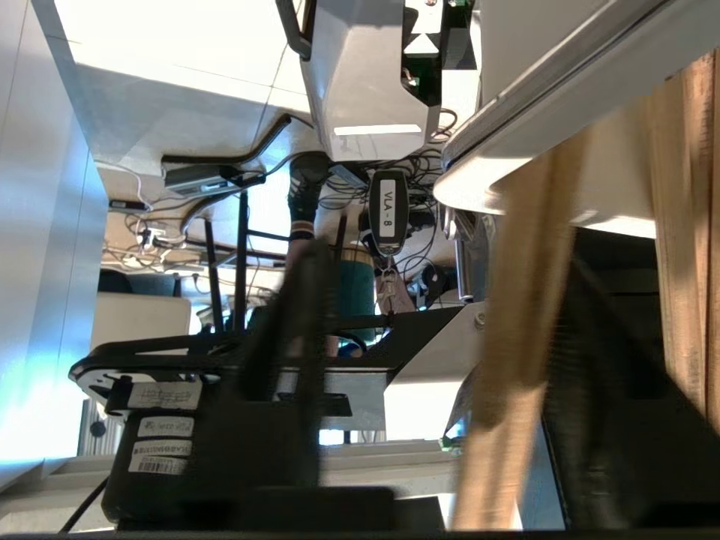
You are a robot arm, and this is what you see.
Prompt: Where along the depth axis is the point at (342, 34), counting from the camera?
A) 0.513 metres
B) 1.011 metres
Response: A) 0.513 metres

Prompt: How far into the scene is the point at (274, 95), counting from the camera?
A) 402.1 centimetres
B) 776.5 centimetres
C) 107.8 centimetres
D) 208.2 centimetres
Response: C) 107.8 centimetres

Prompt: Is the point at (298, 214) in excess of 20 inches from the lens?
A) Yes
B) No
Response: A) Yes

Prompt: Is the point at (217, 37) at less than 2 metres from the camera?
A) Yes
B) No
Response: A) Yes

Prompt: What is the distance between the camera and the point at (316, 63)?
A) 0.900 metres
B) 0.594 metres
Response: B) 0.594 metres

